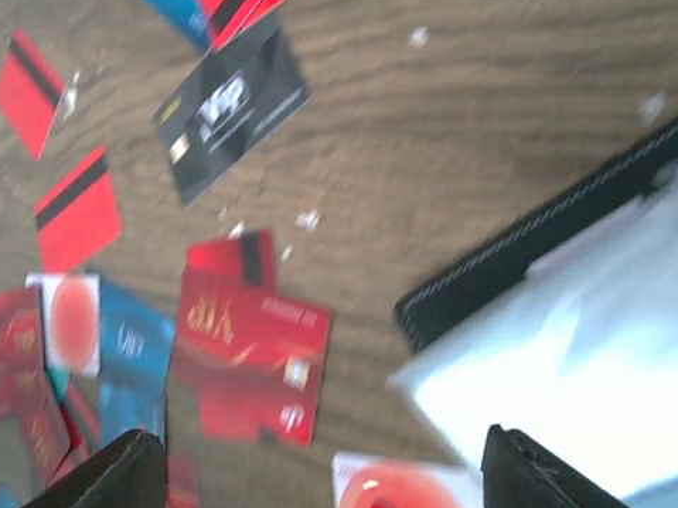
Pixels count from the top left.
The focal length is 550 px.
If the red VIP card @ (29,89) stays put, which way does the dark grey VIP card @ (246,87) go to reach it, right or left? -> left
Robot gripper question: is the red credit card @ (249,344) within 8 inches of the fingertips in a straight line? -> yes
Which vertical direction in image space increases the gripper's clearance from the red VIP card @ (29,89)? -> down
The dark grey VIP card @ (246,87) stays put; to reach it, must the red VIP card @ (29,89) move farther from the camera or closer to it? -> closer
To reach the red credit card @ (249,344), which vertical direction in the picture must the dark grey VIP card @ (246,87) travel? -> down
